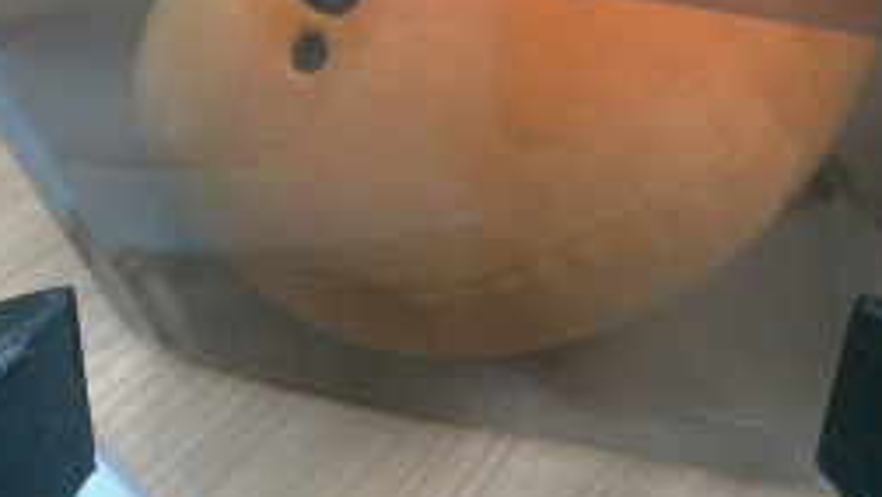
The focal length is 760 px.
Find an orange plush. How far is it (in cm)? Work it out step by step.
Position in the image: (474, 155)
Edge pixels: (137, 112), (772, 218)
Span in the image = √((772 − 137)² + (218 − 112)²) = 644 px
Actual span ≈ 7.9 cm
Distance = focal length × actual span / span in the image = 760 × 7.9 / 644 = 9.3 cm
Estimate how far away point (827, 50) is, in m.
0.069
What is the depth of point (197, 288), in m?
0.152
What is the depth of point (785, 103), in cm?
7.7
